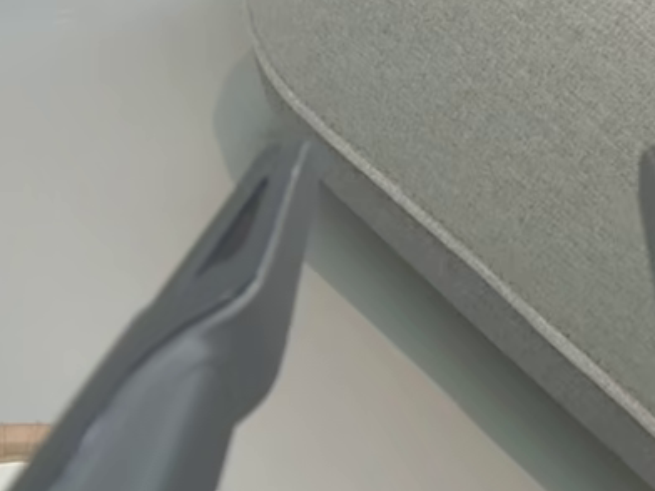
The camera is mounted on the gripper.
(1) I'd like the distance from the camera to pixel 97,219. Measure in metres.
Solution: 0.491
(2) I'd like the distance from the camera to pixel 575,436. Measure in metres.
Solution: 0.497
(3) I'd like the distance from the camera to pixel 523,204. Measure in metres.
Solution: 0.355
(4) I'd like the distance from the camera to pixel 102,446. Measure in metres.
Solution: 0.072
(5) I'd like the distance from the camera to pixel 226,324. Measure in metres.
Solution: 0.083
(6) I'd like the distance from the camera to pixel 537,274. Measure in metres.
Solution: 0.373
